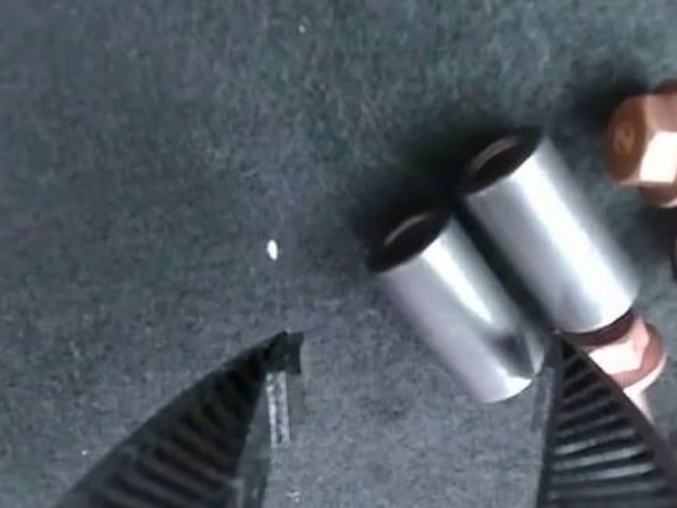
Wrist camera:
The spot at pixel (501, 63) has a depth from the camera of 13.0 centimetres.
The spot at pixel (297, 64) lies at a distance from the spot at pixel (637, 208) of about 7.5 centimetres.
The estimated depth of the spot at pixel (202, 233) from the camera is 13.8 centimetres.
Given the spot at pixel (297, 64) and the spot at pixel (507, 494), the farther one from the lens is the spot at pixel (507, 494).
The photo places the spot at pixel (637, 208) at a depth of 14.6 centimetres.
